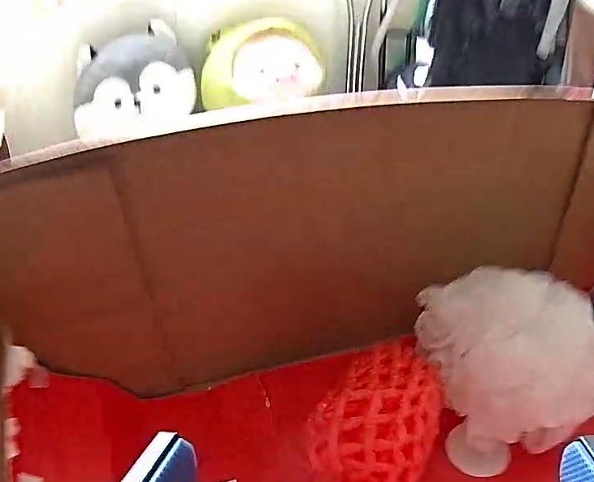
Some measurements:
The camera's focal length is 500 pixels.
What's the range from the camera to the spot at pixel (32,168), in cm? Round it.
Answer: Around 16 cm.
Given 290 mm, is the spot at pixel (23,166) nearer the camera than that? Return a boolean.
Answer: true
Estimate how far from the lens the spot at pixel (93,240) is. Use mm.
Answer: Approximately 178 mm.
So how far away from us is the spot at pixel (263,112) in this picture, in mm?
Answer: It's 170 mm away.
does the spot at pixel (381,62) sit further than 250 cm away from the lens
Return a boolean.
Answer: false
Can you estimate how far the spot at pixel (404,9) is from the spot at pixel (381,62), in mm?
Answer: That's roughly 214 mm.
